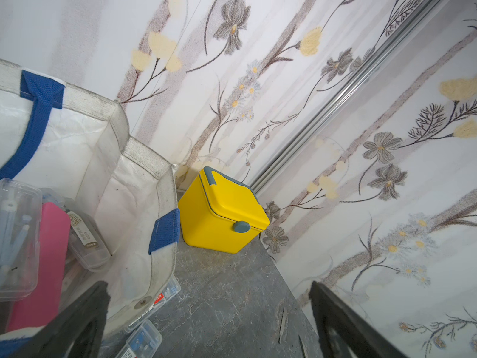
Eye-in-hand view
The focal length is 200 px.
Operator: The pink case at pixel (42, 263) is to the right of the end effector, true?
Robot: Nope
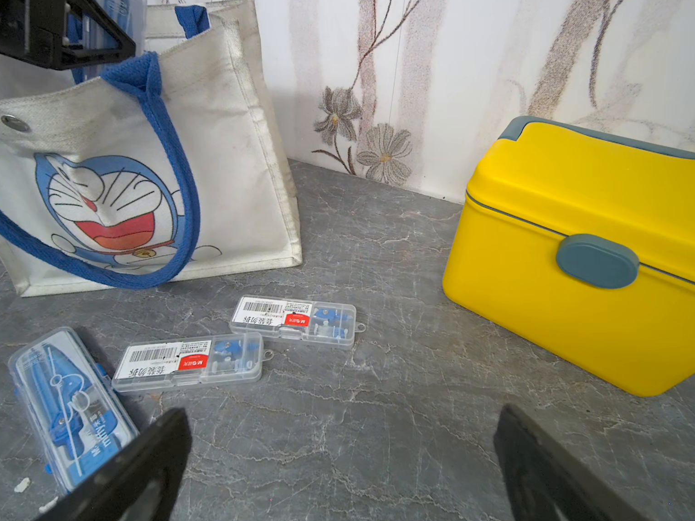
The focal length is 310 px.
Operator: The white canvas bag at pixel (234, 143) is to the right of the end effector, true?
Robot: Nope
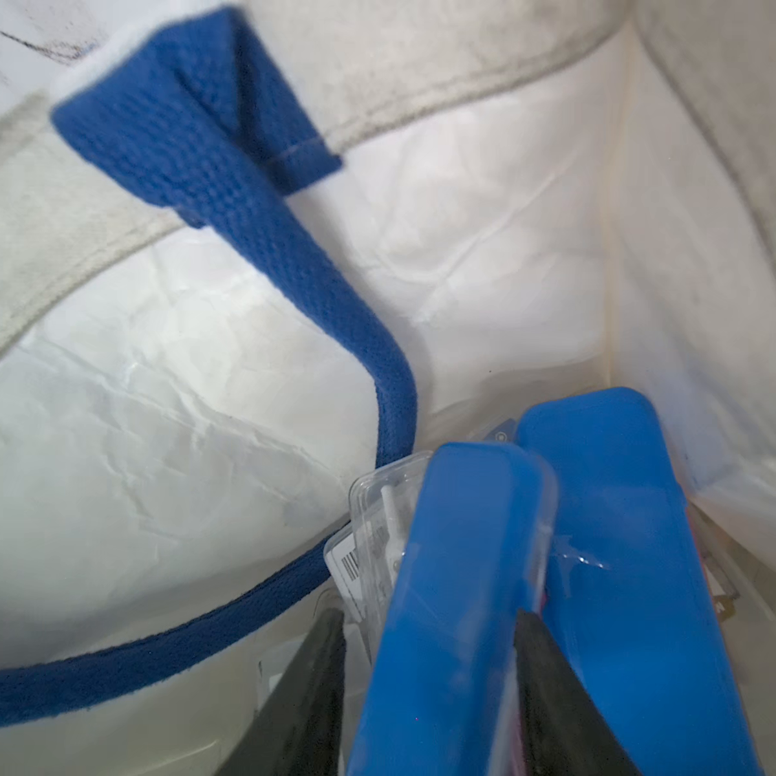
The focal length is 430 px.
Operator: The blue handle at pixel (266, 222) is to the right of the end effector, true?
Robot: Nope
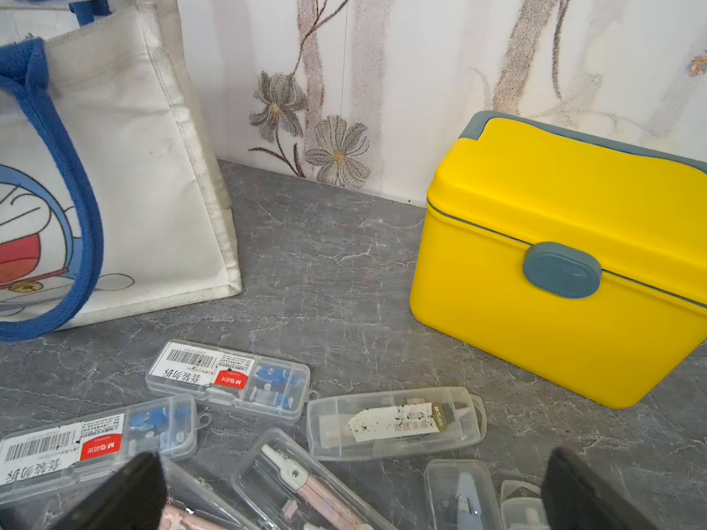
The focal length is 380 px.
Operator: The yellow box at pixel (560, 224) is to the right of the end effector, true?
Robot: Yep
